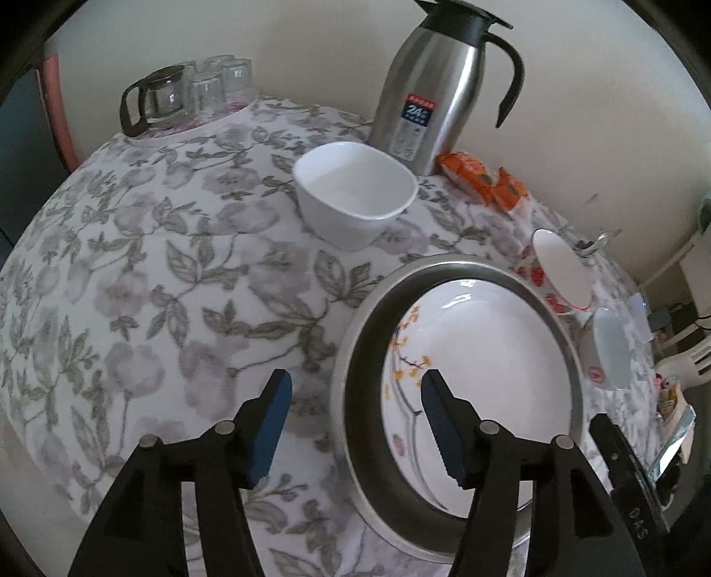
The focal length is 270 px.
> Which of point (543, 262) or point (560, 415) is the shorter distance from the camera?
point (560, 415)
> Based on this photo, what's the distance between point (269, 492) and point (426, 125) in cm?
41.5
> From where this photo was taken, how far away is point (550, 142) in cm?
34.9
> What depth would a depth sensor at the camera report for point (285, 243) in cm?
25.3
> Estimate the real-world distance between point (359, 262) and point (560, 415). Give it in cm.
23.7
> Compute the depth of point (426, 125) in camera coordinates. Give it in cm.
28.4
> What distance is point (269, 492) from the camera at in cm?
15.7
